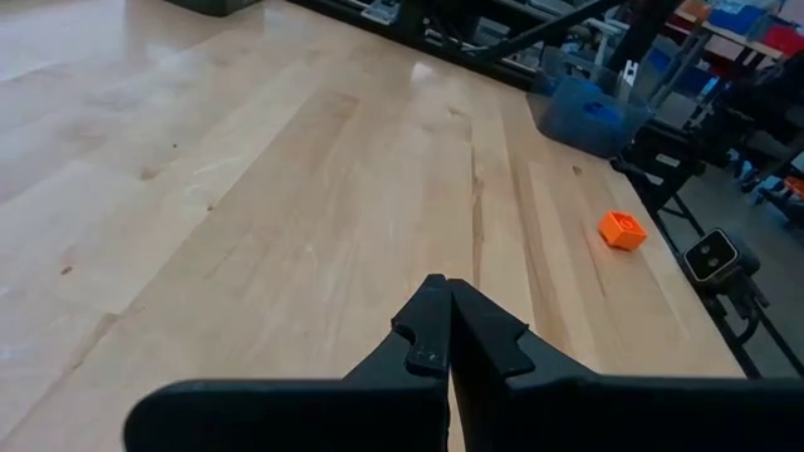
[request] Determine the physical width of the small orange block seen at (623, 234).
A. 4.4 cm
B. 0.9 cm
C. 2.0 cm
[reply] A. 4.4 cm
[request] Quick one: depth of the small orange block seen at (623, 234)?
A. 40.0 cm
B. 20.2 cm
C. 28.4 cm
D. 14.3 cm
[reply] A. 40.0 cm
